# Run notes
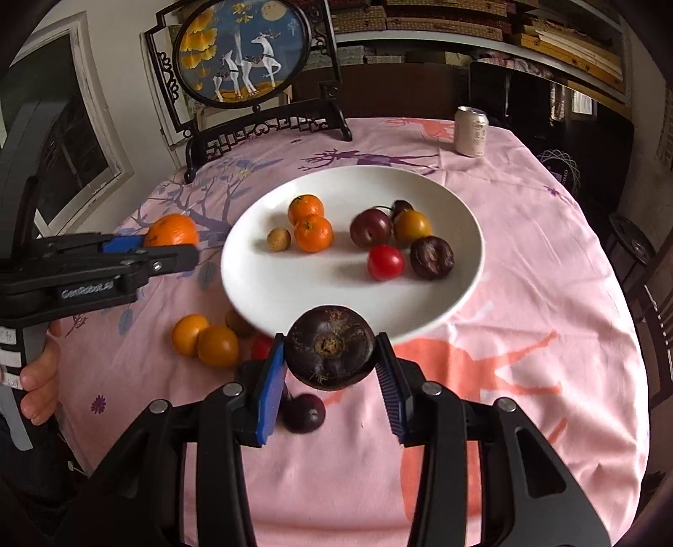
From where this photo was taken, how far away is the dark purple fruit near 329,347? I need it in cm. 10.4
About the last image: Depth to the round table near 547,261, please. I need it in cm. 20.7
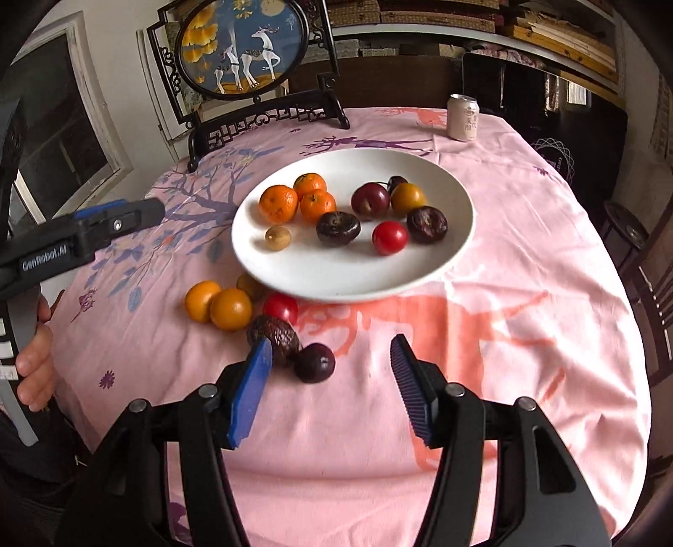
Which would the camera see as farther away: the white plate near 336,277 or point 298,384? white plate near 336,277
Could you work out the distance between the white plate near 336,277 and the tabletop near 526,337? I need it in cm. 17.2
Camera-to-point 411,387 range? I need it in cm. 8.7
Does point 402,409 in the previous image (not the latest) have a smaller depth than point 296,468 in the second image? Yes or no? yes
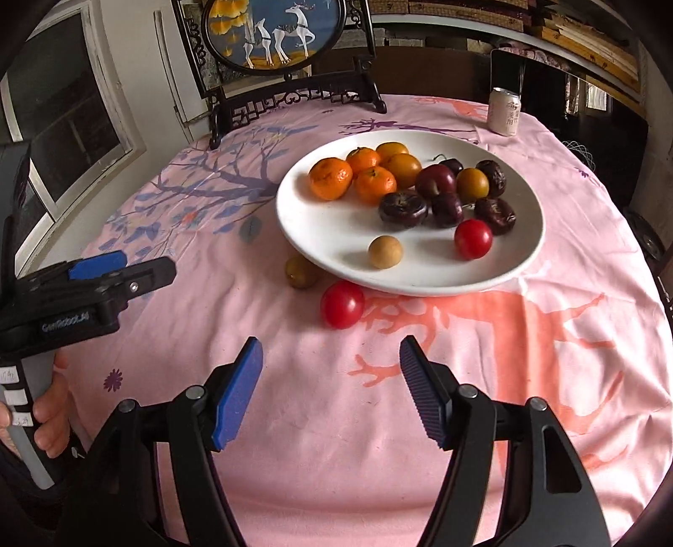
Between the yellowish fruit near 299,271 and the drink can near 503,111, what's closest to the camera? yellowish fruit
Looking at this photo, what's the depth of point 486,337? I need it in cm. 14.9
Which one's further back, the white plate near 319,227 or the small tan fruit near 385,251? white plate
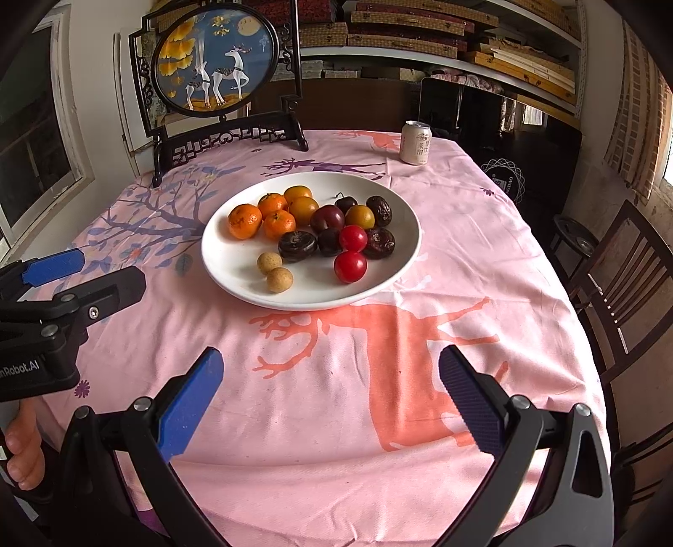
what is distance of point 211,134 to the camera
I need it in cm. 51.4
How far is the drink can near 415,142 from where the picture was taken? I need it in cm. 45.9
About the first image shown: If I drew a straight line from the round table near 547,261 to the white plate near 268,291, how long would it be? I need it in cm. 29.2
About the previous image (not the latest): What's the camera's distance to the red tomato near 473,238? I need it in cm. 16.8
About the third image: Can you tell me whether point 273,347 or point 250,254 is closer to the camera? point 273,347
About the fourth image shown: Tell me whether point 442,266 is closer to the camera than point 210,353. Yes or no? no
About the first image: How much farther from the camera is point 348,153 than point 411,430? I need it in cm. 36.9
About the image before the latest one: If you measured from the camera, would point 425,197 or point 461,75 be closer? point 425,197
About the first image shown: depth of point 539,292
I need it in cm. 18.6
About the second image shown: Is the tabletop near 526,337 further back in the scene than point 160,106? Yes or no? no
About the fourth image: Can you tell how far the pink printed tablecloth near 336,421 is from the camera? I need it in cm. 17.1
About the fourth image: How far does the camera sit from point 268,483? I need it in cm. 13.0
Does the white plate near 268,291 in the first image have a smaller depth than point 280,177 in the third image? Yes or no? yes
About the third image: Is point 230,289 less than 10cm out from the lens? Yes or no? no
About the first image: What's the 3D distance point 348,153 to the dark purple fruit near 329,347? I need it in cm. 41.2
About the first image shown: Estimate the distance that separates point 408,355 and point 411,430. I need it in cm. 12.6
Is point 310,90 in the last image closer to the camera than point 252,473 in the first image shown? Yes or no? no
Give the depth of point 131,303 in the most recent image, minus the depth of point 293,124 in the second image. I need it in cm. -47.7
